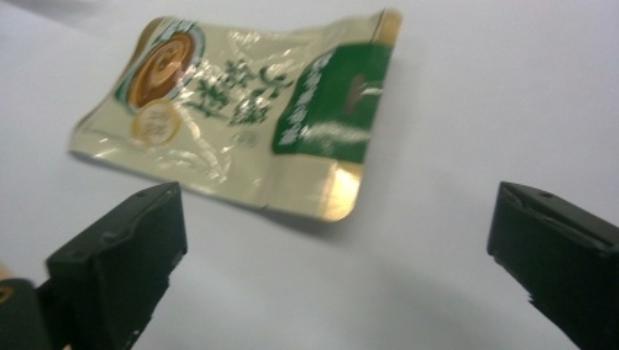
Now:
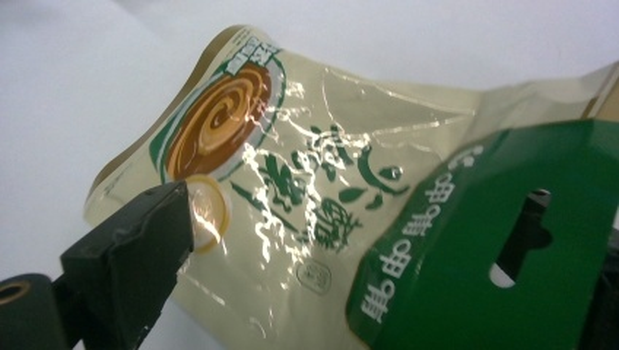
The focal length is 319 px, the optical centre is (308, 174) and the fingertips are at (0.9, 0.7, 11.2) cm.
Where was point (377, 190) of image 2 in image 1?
[274, 87]
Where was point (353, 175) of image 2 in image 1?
[258, 82]
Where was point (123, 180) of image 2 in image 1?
[98, 119]
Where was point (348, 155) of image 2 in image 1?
[253, 72]
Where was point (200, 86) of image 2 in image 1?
[145, 52]
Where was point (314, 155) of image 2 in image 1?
[231, 76]
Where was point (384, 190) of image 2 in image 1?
[279, 86]
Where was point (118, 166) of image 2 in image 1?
[92, 115]
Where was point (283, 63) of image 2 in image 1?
[201, 28]
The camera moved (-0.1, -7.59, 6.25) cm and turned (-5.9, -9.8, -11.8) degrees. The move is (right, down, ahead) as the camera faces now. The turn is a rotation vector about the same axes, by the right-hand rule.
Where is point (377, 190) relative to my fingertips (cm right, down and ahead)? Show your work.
In image 1: (274, 87)
Lens distortion: small
With the camera's turn undone = (274, 87) rotated by (5.9, 9.8, 11.8) degrees = (351, 51)
Parallax in y = 51 - 190 = -139 px
Pixels from centre = 51 - 174 = -123 px
Depth = (focal length * move down - pixels from centre * move ahead) / parallax = (319 * (-7.59) - (-123) * 6.25) / (-139) = (-2421.21 - (-768.75)) / (-139) = -1652.46 / (-139) = 11.9 cm
Right of the camera = (x - centre x) * depth / focal length = (377 - 308) * 11.9 / 319 = 2.6 cm
Down from the camera = (y - centre y) * depth / focal length = (190 - 174) * 11.9 / 319 = 0.6 cm
From the fingertips = (right, down, depth) - fingertips = (2.6, 0.6, 11.9) - (0.9, 0.7, 11.2) = (1.7, -0.1, 0.7) cm
If I closed now, would that point be between the fingertips? maybe
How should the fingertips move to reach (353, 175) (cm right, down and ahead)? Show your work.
In image 1: (258, 82)
Lens distortion: small
With the camera's turn undone = (258, 82) rotated by (5.9, 9.8, 11.8) degrees = (336, 43)
Parallax in y = 43 - 175 = -132 px
Pixels from centre = 43 - 174 = -131 px
Depth = (focal length * move down - pixels from centre * move ahead) / parallax = (319 * (-7.59) - (-131) * 6.25) / (-132) = (-2421.21 - (-818.75)) / (-132) = -1602.46 / (-132) = 12.1 cm
Right of the camera = (x - centre x) * depth / focal length = (353 - 308) * 12.1 / 319 = 1.7 cm
Down from the camera = (y - centre y) * depth / focal length = (175 - 174) * 12.1 / 319 = 0.0 cm
From the fingertips = (right, down, depth) - fingertips = (1.7, 0.0, 12.1) - (0.9, 0.7, 11.2) = (0.8, -0.7, 0.9) cm
If I closed now, would that point be between the fingertips? maybe
